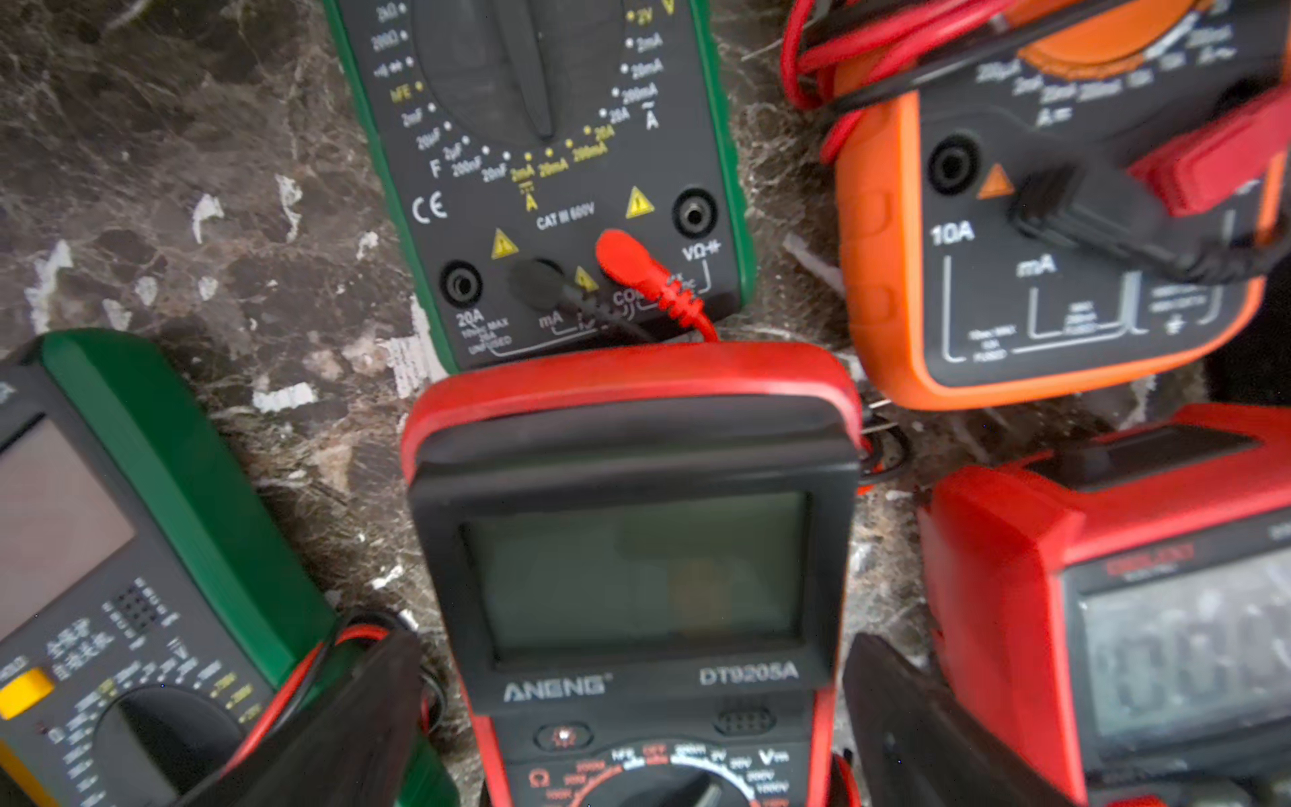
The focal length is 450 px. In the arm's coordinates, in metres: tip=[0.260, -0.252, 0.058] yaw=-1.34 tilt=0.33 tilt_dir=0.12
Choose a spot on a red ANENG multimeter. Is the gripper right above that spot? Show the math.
Red ANENG multimeter: pixel (628, 579)
Going straight down, the gripper lands at: (631, 658)
Error right in the image ≈ 0.000 m
Error up in the image ≈ 0.021 m
Image right, in the arm's axes = (cos(yaw), sin(yaw)) = (cos(-1.34), sin(-1.34)) = (0.229, -0.973)
Image up, in the arm's axes = (-sin(yaw), cos(yaw)) = (0.973, 0.229)
Move = error right × image right + error up × image up = 0.000 × (0.229, -0.973) + 0.021 × (0.973, 0.229) = (0.020, 0.005) m
New position = tip + move = (0.260, -0.252) + (0.020, 0.005) = (0.280, -0.247) m
Distance to move = √(0.020² + 0.005²) = 0.021 m
Lined up (within 0.02 m)? 0.021 ≥ 0.02, so no
